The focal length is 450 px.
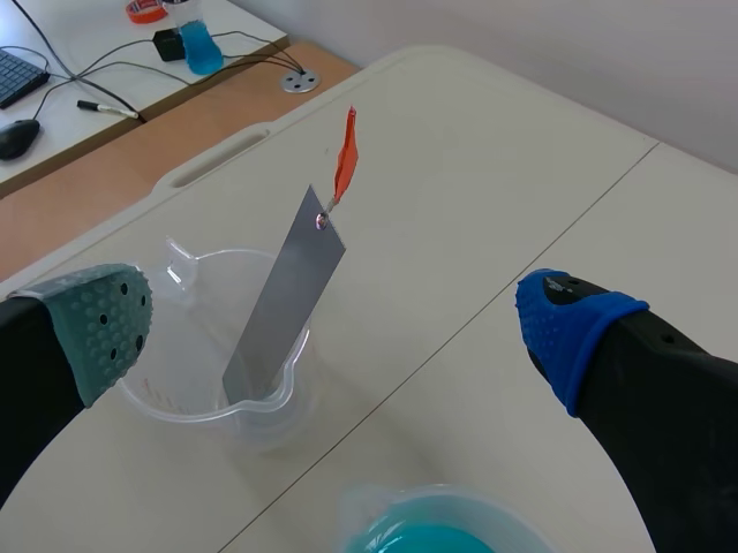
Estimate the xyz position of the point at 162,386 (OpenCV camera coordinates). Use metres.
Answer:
(-0.112, 0.059, 0.235)

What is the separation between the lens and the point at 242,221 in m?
0.36

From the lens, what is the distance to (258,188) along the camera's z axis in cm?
38.2

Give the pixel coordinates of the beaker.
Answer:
[174, 381]

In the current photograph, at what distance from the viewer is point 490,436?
25.7 cm

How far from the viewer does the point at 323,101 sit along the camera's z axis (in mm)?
440

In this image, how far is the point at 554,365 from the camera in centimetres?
9.8

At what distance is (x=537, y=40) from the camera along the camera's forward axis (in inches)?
21.91

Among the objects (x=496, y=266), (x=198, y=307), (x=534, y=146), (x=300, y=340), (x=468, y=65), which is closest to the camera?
(x=300, y=340)

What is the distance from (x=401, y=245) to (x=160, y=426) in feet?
0.66

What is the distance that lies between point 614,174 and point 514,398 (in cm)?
21.1

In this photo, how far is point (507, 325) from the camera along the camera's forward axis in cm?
29.5

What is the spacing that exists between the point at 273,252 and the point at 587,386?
0.28m

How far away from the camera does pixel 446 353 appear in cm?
28.7

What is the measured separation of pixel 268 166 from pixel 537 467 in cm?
31.1

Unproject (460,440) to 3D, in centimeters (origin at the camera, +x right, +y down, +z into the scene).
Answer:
(4.9, 9.5, 25.6)

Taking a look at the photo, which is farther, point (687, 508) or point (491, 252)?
point (491, 252)

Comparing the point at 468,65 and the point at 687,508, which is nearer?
the point at 687,508
